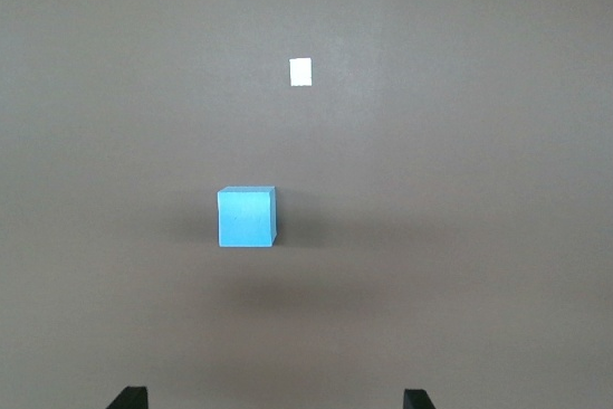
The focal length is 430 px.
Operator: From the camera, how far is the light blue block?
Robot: 481 millimeters
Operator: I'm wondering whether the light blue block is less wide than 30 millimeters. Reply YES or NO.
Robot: NO
